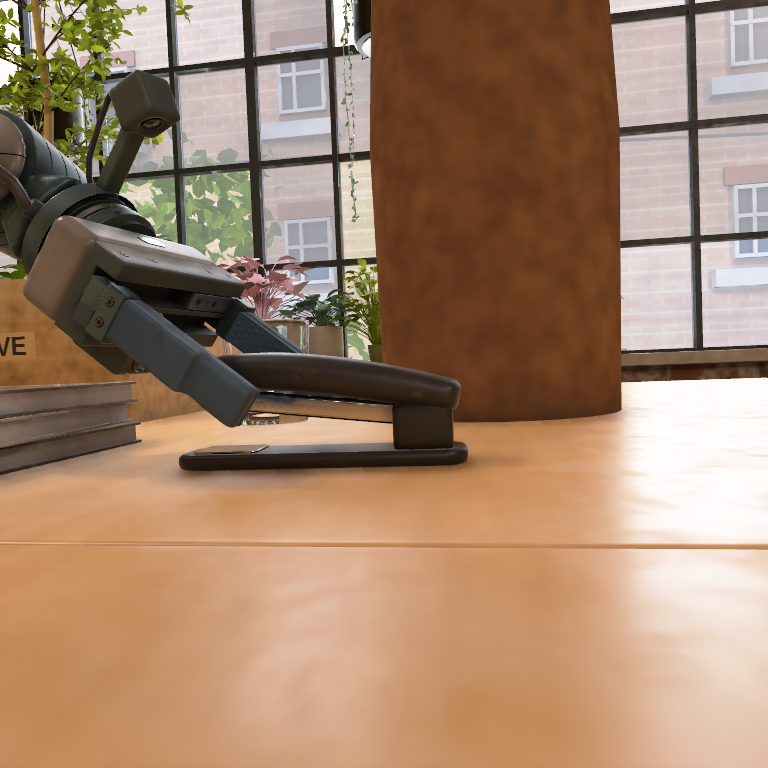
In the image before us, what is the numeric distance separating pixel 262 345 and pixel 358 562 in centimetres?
23.9

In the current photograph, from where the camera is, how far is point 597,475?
27.8cm

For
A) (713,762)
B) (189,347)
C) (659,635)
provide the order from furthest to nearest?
1. (189,347)
2. (659,635)
3. (713,762)

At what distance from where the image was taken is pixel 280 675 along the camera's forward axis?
0.362ft

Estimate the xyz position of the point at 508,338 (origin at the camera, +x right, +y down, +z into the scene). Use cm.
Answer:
(9.8, -3.6, 51.7)

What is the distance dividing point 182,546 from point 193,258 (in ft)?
0.760

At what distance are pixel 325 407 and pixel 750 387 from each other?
70.2 cm

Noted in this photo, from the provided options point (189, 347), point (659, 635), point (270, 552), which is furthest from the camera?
point (189, 347)

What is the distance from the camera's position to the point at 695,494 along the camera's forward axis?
23.4 cm

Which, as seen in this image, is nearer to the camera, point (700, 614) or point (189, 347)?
point (700, 614)

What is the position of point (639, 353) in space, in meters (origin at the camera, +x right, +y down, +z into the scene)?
(0.723, -0.086, 1.851)

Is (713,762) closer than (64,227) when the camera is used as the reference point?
Yes

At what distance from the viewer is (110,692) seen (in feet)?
0.350

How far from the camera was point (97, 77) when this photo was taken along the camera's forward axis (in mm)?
2297

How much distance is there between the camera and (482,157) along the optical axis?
0.512 metres

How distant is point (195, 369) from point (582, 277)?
0.348m

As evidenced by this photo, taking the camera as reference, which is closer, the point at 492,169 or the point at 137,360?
the point at 137,360

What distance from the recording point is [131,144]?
0.351 meters

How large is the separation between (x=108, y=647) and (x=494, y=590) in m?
0.080

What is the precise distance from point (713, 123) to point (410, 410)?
6.862 ft

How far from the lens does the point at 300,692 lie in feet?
0.342

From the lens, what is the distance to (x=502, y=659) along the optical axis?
0.113 m

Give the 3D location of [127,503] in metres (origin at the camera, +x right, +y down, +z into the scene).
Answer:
(-0.102, 0.047, 0.259)
